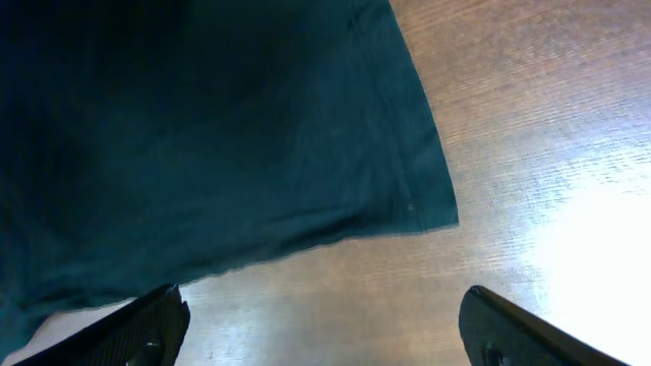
Judge whether point (330, 282) lies more than 59 centimeters away from the camera. Write 1 for yes and 0 for no.
0
What depth would a depth sensor at the camera report for point (544, 98)? (Unit: centimeters) Number only.
18.1
Guess how far point (609, 313) is from the lens. (Unit: centimeters) Number only.
20.2
Who is nearer to the camera, point (571, 307) or point (627, 135)?
point (627, 135)
Let me know the depth of point (400, 346). (Unit: centimeters) Number only.
24.6
